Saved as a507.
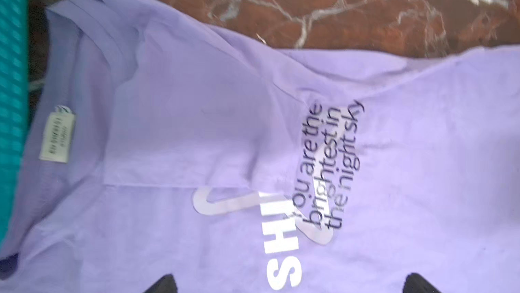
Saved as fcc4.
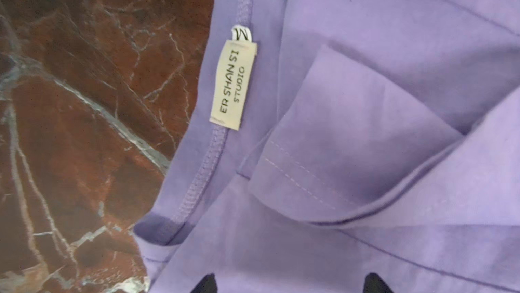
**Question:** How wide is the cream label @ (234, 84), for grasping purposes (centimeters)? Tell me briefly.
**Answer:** Approximately 1.6cm.

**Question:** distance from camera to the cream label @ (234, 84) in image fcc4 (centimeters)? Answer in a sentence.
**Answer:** It's about 11.3cm away.

